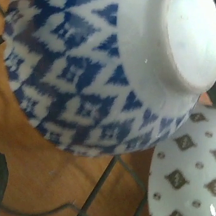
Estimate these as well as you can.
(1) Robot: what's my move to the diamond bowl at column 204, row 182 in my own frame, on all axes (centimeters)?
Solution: right 4.8 cm; down 4.3 cm; forward 3.1 cm
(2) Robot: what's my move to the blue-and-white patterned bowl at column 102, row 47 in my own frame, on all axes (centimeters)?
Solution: left 0.7 cm; up 4.3 cm; forward 1.2 cm
